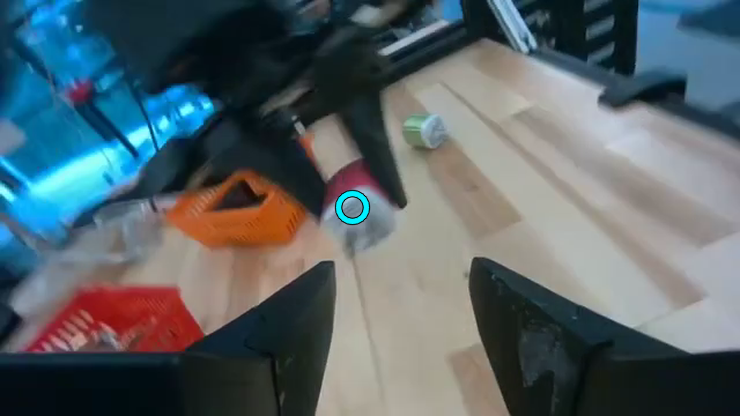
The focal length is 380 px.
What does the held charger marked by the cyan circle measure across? 0.029m
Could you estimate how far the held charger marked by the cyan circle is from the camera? 0.163m
